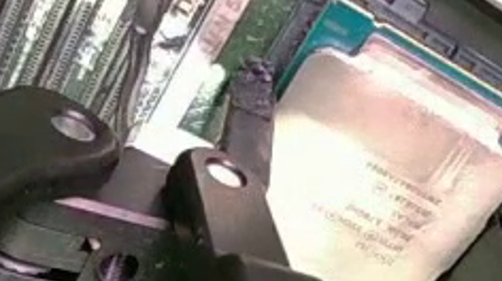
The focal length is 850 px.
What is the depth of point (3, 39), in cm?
14.1
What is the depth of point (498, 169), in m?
0.142
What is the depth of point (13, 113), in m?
0.100
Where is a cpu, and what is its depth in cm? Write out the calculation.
Pixel: (398, 213)
Edge pixels: (275, 107), (478, 231)
Span in the image = √((478 − 275)² + (231 − 107)²) = 238 px
Actual span ≈ 4.1 cm
Distance = focal length × actual span ÷ span in the image = 850 × 4.1 ÷ 238 = 14.6 cm
